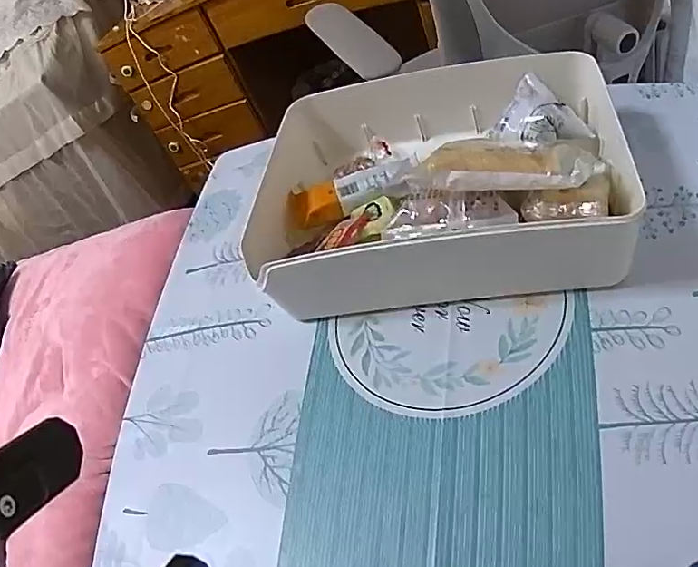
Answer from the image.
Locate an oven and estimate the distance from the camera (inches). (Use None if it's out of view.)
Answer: None
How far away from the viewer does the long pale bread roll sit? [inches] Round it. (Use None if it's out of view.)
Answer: 16
